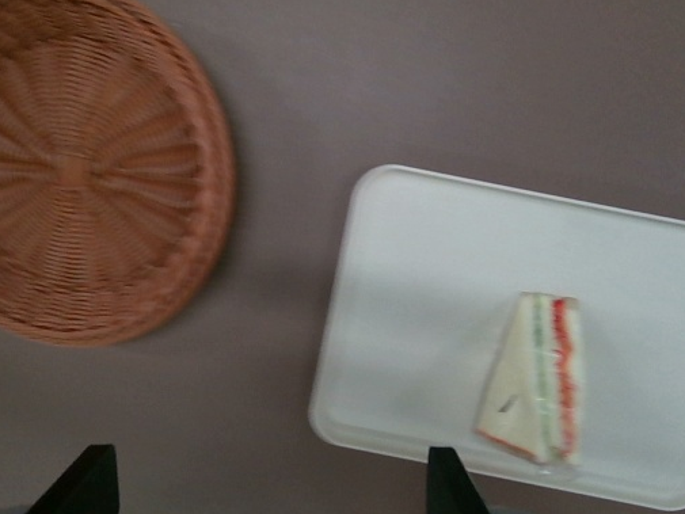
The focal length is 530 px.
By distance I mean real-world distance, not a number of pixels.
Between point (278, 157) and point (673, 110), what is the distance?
325mm

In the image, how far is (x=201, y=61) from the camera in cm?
44.6

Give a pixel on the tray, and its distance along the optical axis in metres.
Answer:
(421, 290), 0.476 metres

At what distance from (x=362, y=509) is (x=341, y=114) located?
380mm

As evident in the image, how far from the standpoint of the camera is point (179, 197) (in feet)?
1.489

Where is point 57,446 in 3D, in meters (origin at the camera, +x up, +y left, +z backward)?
(-0.195, 0.292, -0.513)

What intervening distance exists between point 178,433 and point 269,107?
32.3 cm

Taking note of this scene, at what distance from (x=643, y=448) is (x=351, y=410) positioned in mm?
276

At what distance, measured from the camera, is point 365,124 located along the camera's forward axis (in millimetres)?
453

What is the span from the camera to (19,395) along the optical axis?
504 millimetres

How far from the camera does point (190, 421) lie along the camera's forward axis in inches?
19.86

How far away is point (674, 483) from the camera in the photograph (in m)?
0.503

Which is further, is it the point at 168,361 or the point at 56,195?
the point at 168,361

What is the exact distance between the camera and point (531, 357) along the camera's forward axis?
1.567 feet

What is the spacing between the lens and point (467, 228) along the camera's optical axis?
465 millimetres

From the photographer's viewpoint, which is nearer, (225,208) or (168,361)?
(225,208)

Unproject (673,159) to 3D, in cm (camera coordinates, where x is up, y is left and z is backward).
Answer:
(8.0, -27.3, -45.2)

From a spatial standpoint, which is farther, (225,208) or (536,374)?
(536,374)
